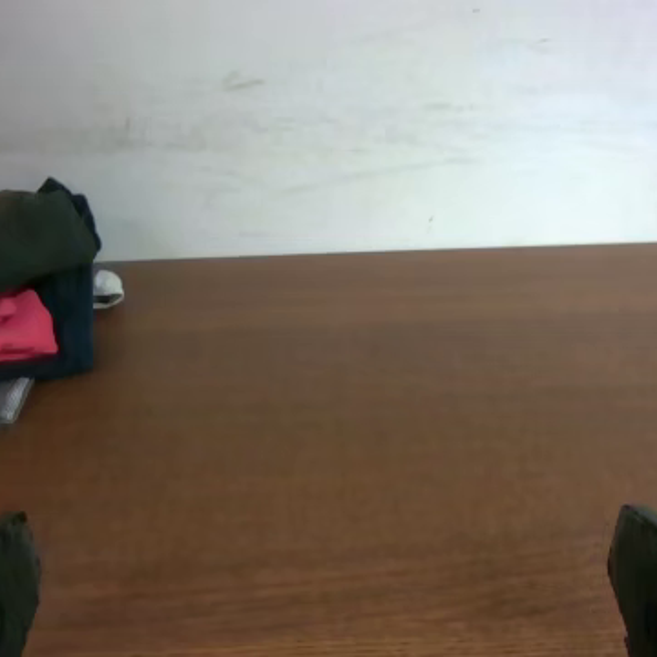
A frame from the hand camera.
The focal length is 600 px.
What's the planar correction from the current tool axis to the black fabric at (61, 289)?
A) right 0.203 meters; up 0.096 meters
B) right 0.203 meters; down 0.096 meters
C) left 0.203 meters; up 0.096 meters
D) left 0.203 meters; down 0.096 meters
D) left 0.203 meters; down 0.096 meters
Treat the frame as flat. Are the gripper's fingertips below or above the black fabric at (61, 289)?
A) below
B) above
A) below
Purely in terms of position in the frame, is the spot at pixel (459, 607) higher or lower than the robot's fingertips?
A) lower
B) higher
A) lower
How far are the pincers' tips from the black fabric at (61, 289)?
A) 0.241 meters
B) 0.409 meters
B) 0.409 meters
